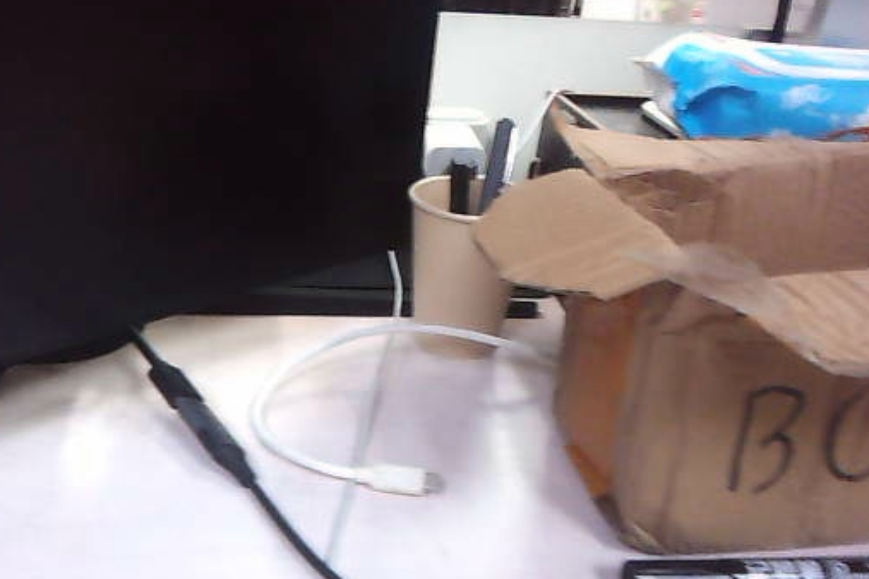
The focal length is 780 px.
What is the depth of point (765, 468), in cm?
31.3
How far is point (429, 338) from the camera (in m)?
0.479
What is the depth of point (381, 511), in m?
0.343
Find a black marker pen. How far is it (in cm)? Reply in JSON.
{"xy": [722, 576], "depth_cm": 30.2}
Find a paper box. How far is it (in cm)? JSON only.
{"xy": [715, 261], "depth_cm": 25.1}
